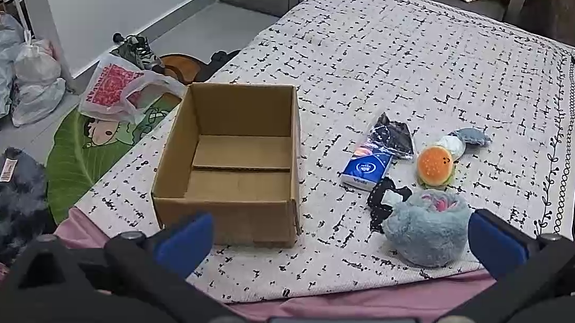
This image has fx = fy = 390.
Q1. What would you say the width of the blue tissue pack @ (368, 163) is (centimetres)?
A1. 5.0

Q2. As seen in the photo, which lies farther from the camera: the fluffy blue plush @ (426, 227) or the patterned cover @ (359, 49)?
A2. patterned cover

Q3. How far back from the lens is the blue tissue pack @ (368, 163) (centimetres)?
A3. 51.3

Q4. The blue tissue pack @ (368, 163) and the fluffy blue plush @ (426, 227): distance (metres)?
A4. 0.145

